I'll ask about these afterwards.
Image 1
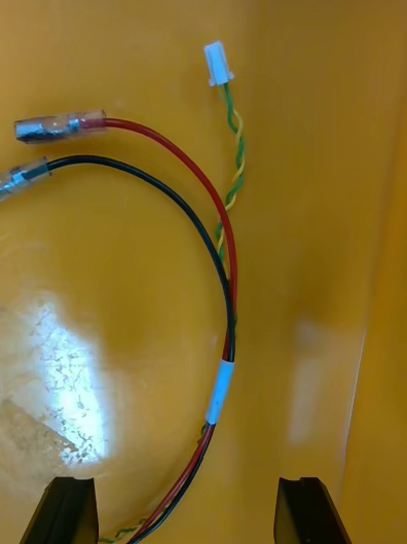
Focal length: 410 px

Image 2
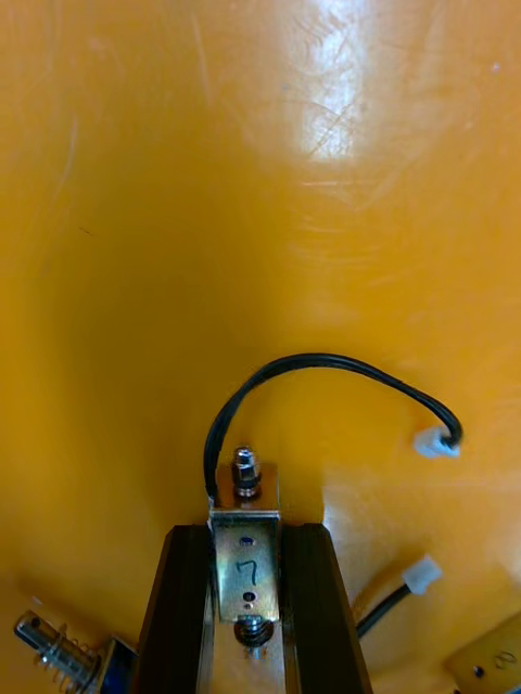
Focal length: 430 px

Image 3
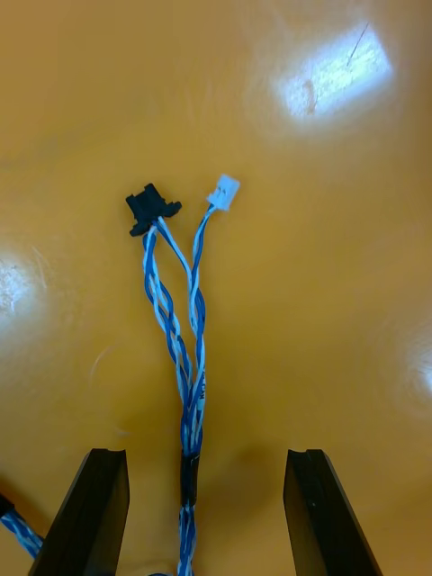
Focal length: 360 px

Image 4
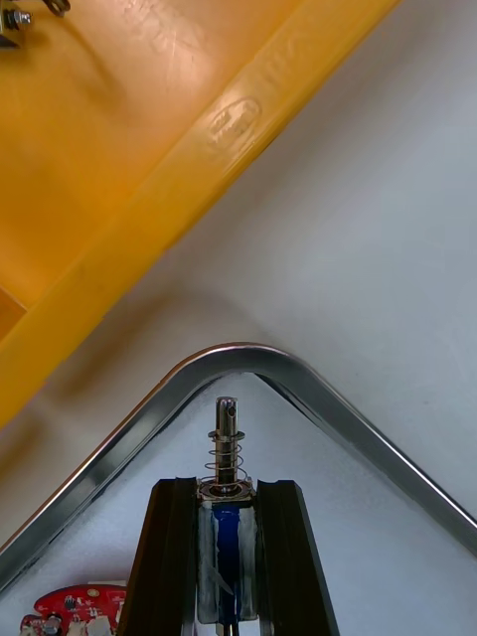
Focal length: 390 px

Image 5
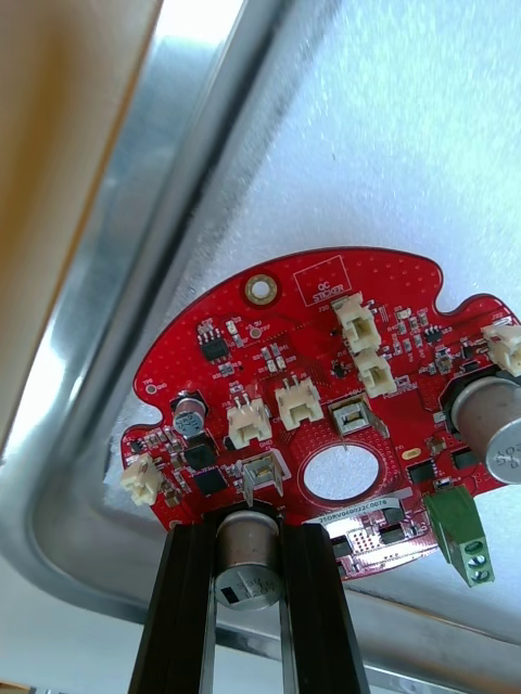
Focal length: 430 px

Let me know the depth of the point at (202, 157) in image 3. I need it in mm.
98 mm
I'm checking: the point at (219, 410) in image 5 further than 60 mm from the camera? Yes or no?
Yes
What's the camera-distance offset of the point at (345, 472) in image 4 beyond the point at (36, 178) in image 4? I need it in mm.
32 mm
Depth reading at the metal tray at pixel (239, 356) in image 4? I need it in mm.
152 mm
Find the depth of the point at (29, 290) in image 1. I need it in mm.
113 mm
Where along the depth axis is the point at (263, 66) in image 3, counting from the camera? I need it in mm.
96 mm
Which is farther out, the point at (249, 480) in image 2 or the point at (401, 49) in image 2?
The point at (249, 480) in image 2
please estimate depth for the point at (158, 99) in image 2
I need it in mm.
72 mm
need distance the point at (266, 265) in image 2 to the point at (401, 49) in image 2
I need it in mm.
42 mm
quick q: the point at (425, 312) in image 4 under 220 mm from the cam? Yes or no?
Yes
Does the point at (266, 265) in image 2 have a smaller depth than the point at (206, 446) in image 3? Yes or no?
Yes
